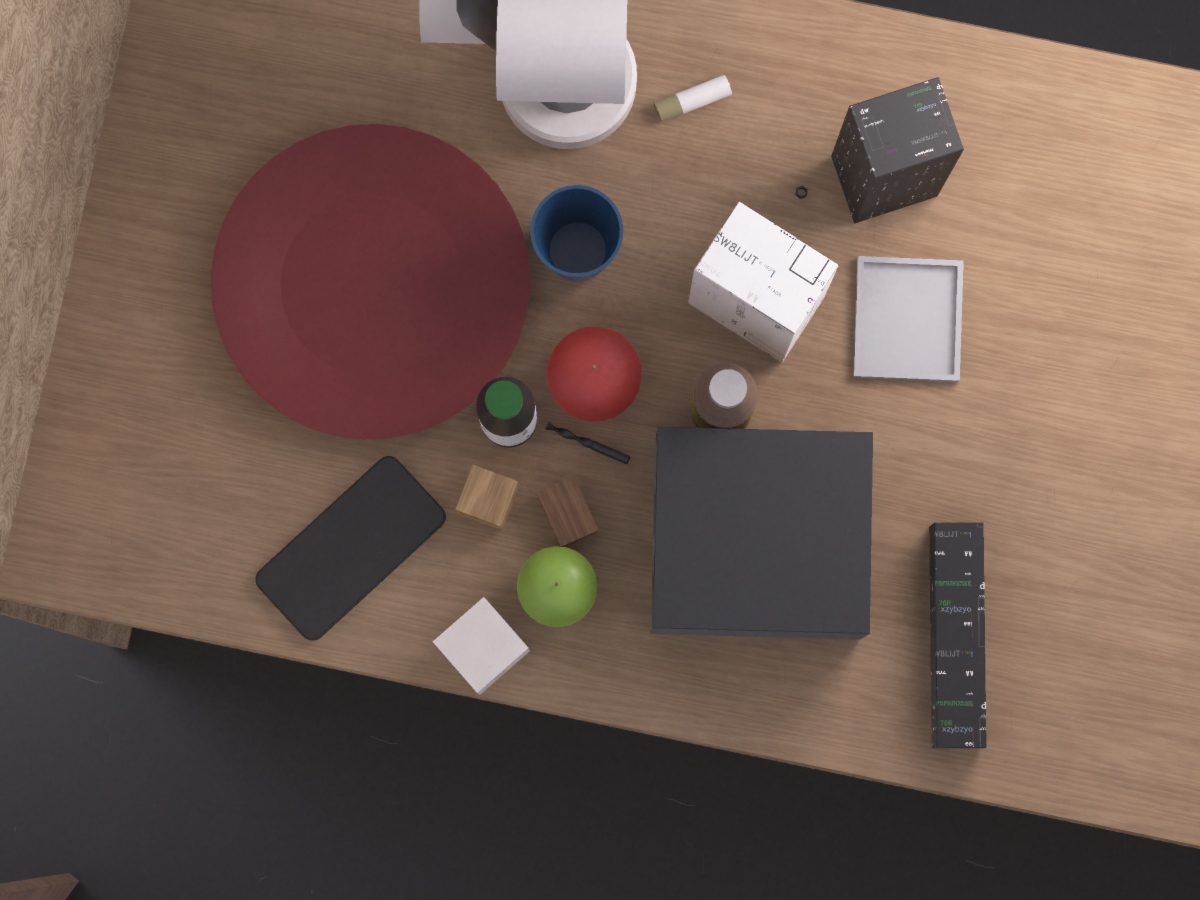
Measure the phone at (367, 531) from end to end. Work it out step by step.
True size ≈ 15.7 cm
Opposite edges: (281, 611), (419, 484)
Size in pixels = √((419 − 281)² + (611 − 484)²) = 188 px
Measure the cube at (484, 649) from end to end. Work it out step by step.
True size ≈ 5.8 cm
Opposite edges: (458, 619), (504, 672)
Size in pixels = √((504 − 458)² + (672 − 619)²) = 70 px
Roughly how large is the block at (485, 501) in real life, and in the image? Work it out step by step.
True size ≈ 4.2 cm
Opposite edges: (478, 521), (496, 473)
Size in pixels = √((496 − 478)² + (521 − 473)²) = 51 px
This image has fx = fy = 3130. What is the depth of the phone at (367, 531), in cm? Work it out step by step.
Distance = focal length × true size / size in pixels = 3130 × 15.7 / 188 = 261.4 cm
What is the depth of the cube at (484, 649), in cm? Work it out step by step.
Distance = focal length × true size / size in pixels = 3130 × 5.8 / 70 = 259.3 cm
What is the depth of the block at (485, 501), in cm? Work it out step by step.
Distance = focal length × true size / size in pixels = 3130 × 4.2 / 51 = 257.8 cm
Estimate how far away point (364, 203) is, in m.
2.66
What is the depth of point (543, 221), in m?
2.60
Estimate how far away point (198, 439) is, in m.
2.64
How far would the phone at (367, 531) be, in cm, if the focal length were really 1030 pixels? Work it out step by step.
Distance = focal length × true size / size in pixels = 1030 × 15.7 / 188 = 86.0 cm
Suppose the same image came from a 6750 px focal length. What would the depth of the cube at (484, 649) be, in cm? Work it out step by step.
Distance = focal length × true size / size in pixels = 6750 × 5.8 / 70 = 559.3 cm
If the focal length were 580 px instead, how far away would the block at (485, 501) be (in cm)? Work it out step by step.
Distance = focal length × true size / size in pixels = 580 × 4.2 / 51 = 47.8 cm
